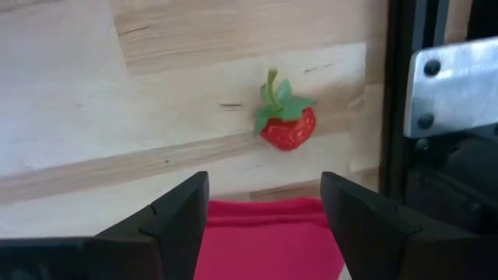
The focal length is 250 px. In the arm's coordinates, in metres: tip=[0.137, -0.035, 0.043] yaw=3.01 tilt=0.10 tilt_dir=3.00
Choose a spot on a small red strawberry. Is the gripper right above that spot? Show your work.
Small red strawberry: pixel (285, 120)
Where the gripper would land: (255, 137)
Offset right in the picture: about 0.012 m
Offset up in the picture: about 0.018 m
Picture right, in the arm's axes = (cos(yaw), sin(yaw)) = (cos(3.01), sin(3.01)) = (-0.991, 0.131)
Picture up, in the arm's axes = (-sin(yaw), cos(yaw)) = (-0.131, -0.991)
Move = offset right * picture right + offset up * picture up = 0.012 * (-0.991, 0.131) + 0.018 * (-0.131, -0.991) = (-0.014, -0.016) m
New position = tip + move = (0.137, -0.035) + (-0.014, -0.016) = (0.123, -0.051) m
Length of the move = sqrt((-0.014)^2 + (-0.016)^2) = 0.021 m
Lined up (within 0.02 m)? 0.021 >= 0.02, so no
